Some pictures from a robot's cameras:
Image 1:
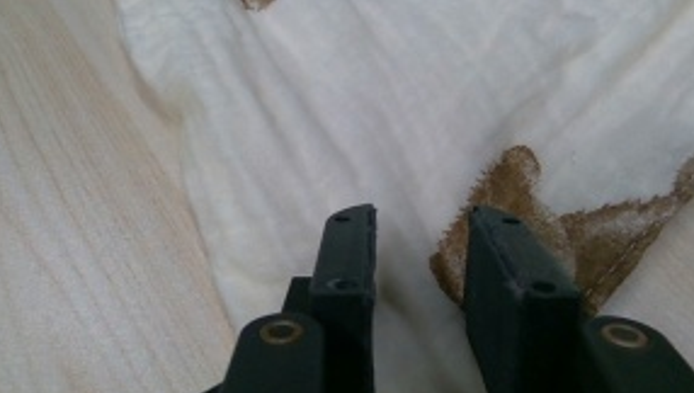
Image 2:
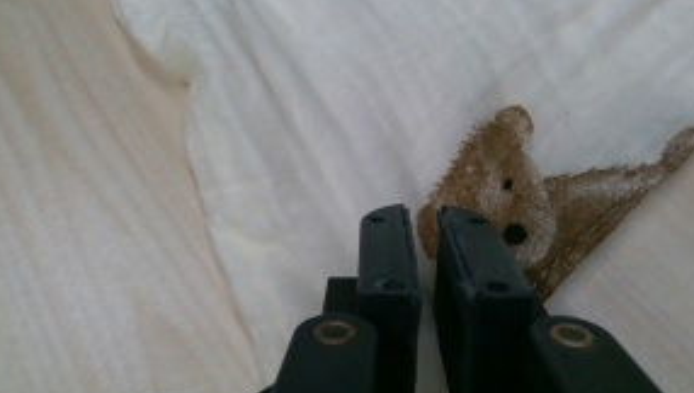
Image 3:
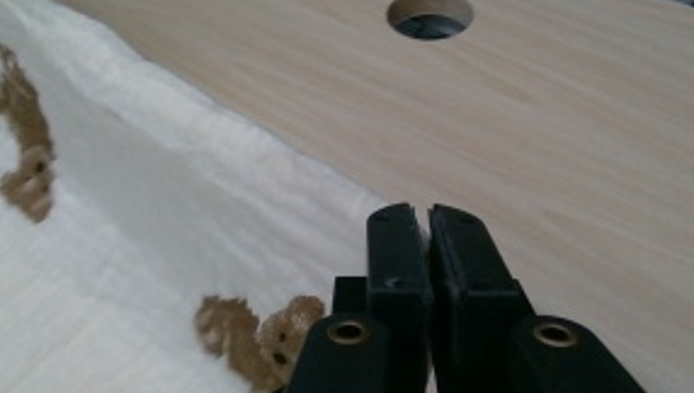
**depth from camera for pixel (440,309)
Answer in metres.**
That's 0.081 metres.

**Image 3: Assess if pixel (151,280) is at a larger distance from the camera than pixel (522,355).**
yes

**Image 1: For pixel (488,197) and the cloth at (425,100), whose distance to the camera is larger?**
The cloth at (425,100), I'd say.

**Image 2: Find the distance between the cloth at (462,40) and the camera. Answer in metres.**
It's about 0.137 metres away.

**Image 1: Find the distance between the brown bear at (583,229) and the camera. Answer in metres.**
0.116 metres, roughly.

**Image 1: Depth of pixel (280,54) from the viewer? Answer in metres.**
0.136 metres.

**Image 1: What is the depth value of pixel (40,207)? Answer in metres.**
I'd estimate 0.131 metres.

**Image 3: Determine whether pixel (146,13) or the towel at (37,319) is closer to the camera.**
The towel at (37,319) is closest.

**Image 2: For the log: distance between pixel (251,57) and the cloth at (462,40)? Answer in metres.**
About 0.056 metres apart.

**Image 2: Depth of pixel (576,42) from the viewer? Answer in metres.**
Somewhere near 0.133 metres.

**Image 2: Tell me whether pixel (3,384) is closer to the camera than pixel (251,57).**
yes

